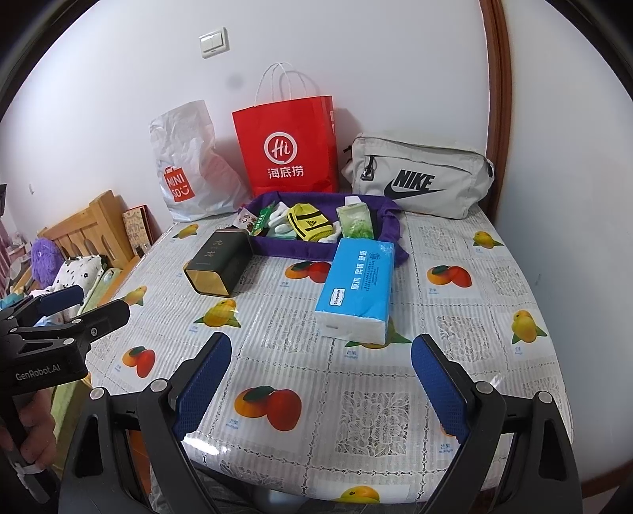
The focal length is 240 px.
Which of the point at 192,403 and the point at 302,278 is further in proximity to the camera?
the point at 302,278

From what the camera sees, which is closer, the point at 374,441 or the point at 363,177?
the point at 374,441

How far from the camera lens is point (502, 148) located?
19.85 inches

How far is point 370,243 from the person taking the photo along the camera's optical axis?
0.372 m

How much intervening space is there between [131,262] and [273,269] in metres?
0.895

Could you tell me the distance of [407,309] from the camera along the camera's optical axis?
1.119 feet

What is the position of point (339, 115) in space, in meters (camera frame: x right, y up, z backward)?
(0.049, 0.424, -0.576)

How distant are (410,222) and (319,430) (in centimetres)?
45.0

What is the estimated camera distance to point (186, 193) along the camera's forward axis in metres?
0.546

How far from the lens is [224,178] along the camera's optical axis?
0.576 meters

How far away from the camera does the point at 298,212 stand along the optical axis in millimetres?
503

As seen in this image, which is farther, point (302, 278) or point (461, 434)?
point (302, 278)

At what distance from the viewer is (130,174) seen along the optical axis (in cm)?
71.7

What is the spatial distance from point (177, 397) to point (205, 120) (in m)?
0.626

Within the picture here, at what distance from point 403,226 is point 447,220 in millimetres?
123

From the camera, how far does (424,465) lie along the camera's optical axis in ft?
0.581

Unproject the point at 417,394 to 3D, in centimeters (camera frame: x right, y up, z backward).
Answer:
(11.3, -14.6, -24.2)

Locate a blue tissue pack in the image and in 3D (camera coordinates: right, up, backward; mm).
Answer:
(356, 291), at (44, -27, -301)
